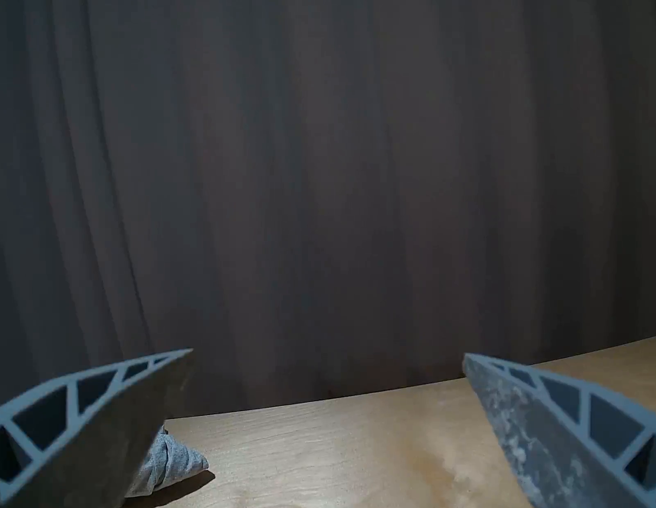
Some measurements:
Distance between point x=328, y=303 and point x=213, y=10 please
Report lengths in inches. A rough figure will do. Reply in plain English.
The 3D distance between point x=328, y=303 and point x=213, y=10 comes to 30 inches.
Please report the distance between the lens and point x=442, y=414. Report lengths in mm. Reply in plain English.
The camera is separated from point x=442, y=414 by 427 millimetres.
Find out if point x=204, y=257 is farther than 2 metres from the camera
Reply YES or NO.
NO
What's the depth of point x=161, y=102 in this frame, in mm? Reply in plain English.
Point x=161, y=102 is at a depth of 915 millimetres.
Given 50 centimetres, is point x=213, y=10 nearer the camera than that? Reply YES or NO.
NO
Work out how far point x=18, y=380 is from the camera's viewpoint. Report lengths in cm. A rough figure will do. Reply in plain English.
From the viewpoint of this photo, point x=18, y=380 is 102 centimetres away.
